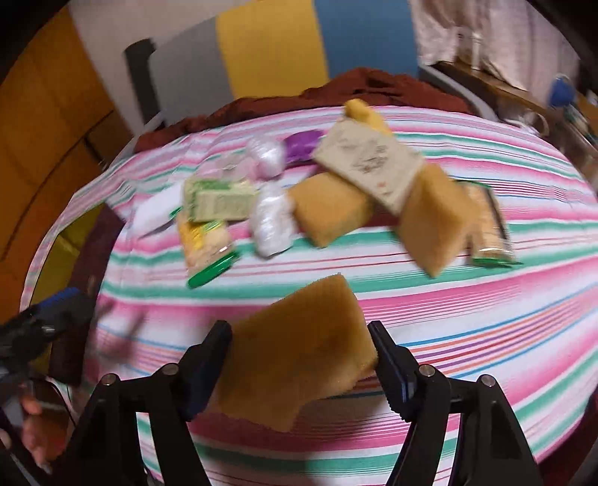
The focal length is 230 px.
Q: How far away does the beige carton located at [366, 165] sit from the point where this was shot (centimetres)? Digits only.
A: 17.0
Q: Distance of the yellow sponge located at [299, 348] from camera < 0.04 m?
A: no
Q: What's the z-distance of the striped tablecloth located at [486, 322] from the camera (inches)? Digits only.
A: 5.2
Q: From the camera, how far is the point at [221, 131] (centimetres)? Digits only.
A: 37.6
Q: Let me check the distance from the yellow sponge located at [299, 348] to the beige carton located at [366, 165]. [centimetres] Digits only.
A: 15.0
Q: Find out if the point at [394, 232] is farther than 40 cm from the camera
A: no
